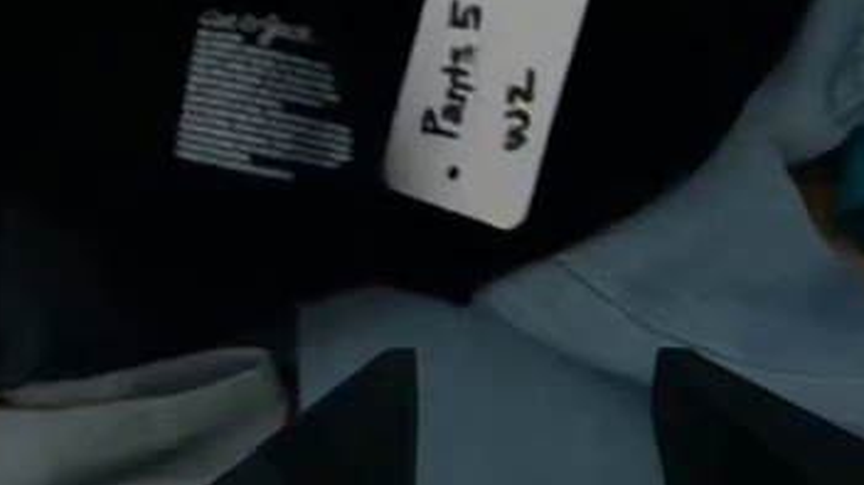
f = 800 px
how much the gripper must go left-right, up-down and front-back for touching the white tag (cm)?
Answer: Head 0.5 centimetres left, 3.0 centimetres up and 6.4 centimetres forward.
